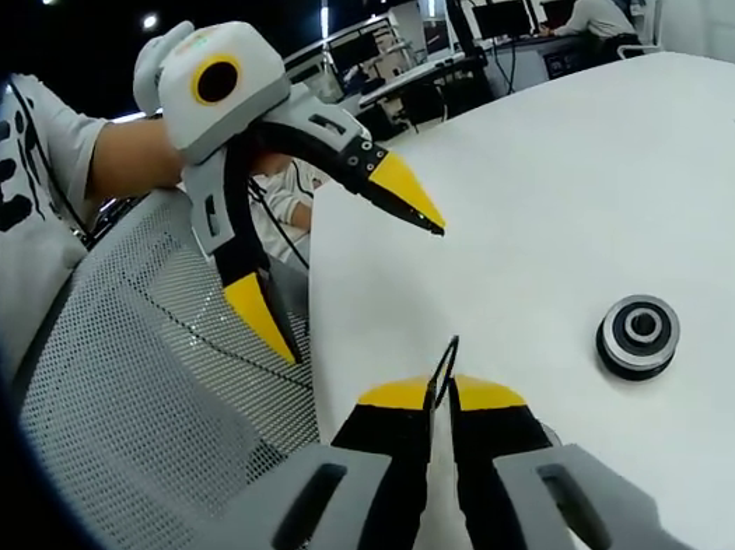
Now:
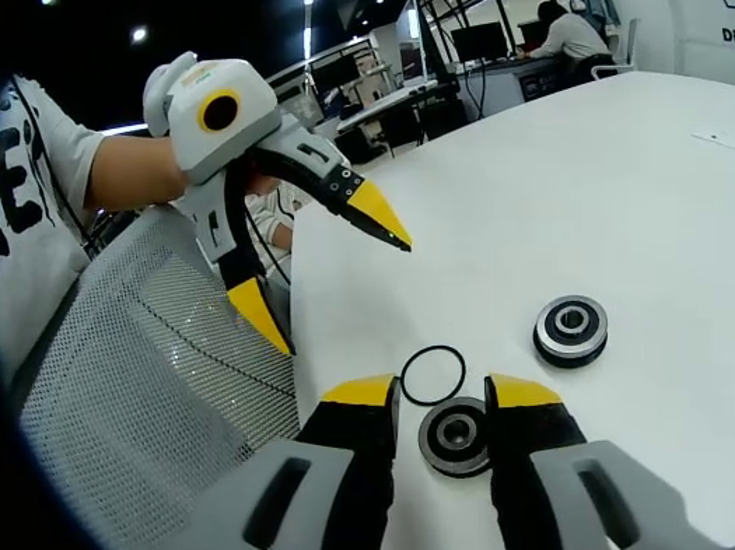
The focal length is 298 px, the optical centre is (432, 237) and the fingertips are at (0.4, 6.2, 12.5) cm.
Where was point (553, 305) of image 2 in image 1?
[621, 306]
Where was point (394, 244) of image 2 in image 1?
[423, 226]
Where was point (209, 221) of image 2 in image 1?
[205, 207]
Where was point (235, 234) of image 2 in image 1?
[235, 221]
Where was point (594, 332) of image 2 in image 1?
[666, 341]
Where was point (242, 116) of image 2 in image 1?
[244, 85]
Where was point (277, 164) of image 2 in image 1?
[288, 139]
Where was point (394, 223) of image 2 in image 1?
[423, 202]
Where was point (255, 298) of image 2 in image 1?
[255, 297]
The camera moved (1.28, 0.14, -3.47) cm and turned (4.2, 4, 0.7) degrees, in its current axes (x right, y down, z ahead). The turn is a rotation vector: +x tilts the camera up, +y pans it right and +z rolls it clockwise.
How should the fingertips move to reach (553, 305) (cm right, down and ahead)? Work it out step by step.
Match in image 1: (621, 306)
Lens distortion: too large to triangulate
Estimated depth ≈ 16.0 cm
Right of the camera ≈ 7.0 cm
Down from the camera ≈ 4.0 cm
Offset = (right, down, depth) − fingertips = (7.0, 4.0, 16.0) − (0.4, 6.2, 12.5) = (6.6, -2.2, 3.5) cm
Between the fingers? no
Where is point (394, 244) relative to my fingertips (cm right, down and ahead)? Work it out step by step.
Match in image 1: (423, 226)
Lens distortion: small
Without the rotation = (423, 226) rotated by (-4.2, -4, -0.7) degrees = (402, 248)
Disparity in x = 402 − 394 = 8 px, too small to triangulate
Estimated depth ≈ 17.9 cm
Right of the camera = (x − centre x) × depth / focal length = (394 − 432) × 17.9 / 298 = -2.3 cm
Down from the camera = (y − centre y) × depth / focal length = (244 − 237) × 17.9 / 298 = 0.4 cm
Offset = (right, down, depth) − fingertips = (-2.3, 0.4, 17.9) − (0.4, 6.2, 12.5) = (-2.7, -5.8, 5.4) cm
Between the fingers? no
